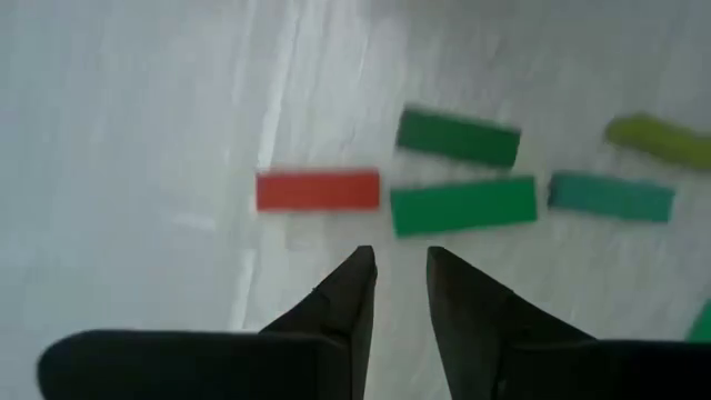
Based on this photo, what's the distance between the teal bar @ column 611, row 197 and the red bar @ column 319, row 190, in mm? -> Around 188 millimeters, point to point.
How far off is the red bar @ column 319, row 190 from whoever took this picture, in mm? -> 225 millimeters or so.
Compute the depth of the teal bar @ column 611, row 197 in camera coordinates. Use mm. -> Maybe 231 millimeters.
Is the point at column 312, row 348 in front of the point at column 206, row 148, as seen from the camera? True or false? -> true
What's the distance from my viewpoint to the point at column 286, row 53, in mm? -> I'd estimate 236 millimeters.
